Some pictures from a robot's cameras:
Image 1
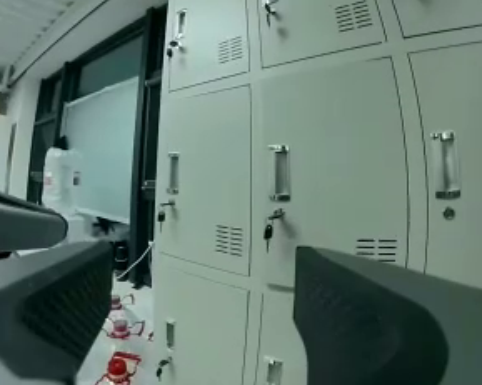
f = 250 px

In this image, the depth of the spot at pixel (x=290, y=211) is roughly 19 inches.
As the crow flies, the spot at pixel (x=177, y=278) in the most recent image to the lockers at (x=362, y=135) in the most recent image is 21 inches.
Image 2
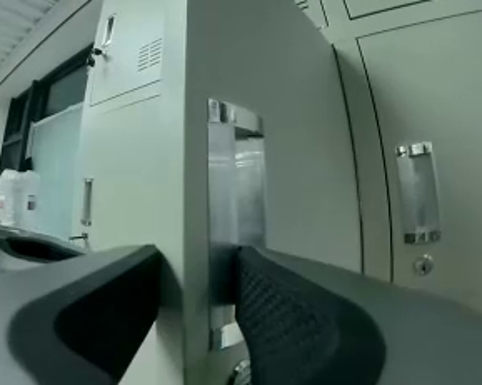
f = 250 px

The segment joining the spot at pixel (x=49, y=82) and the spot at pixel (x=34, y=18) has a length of 34 inches.
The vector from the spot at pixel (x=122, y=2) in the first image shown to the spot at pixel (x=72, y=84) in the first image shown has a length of 61 inches.
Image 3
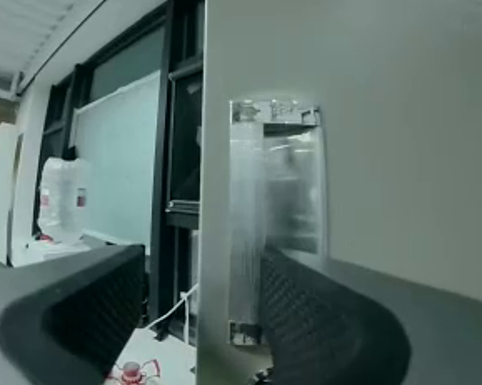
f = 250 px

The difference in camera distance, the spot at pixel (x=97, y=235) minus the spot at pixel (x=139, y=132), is 11 inches.
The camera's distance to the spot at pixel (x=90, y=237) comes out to 78 inches.
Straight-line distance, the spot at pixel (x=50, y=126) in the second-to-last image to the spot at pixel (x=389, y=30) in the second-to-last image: 114 inches.
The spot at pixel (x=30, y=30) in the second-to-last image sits 67 inches from the camera.
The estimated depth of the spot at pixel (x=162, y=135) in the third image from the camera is 52 inches.
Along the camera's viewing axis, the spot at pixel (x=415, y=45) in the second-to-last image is 10 inches out.
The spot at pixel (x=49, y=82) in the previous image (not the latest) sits 90 inches from the camera.
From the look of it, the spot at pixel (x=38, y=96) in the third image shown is 104 inches from the camera.
